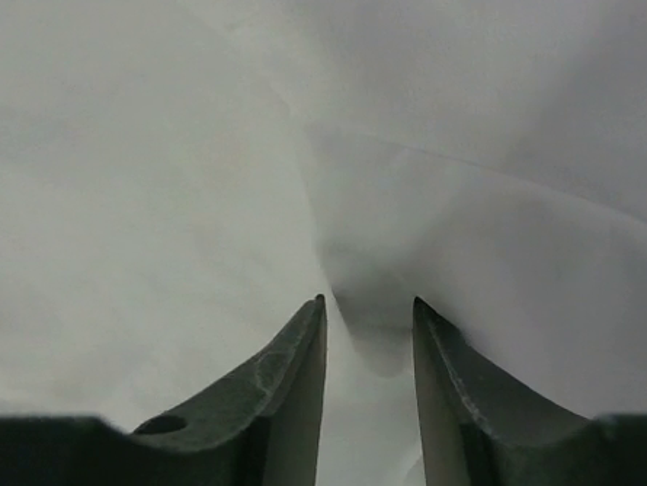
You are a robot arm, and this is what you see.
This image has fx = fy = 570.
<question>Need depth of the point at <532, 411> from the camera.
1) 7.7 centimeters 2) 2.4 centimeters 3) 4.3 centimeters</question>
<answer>1) 7.7 centimeters</answer>
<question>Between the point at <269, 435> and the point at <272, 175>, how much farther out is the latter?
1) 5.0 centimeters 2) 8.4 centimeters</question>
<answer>2) 8.4 centimeters</answer>
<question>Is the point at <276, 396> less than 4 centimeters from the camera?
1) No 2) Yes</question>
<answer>1) No</answer>
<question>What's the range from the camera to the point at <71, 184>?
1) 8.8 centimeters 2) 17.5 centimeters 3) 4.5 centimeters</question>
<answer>2) 17.5 centimeters</answer>
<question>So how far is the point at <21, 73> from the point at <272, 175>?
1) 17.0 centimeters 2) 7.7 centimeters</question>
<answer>2) 7.7 centimeters</answer>
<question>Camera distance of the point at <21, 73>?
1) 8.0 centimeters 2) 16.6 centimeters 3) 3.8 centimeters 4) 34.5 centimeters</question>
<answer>2) 16.6 centimeters</answer>
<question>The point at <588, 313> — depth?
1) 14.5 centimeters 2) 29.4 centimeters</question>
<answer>1) 14.5 centimeters</answer>
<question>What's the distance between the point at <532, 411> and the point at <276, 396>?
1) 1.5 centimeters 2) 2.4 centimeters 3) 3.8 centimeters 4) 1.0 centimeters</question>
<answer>3) 3.8 centimeters</answer>
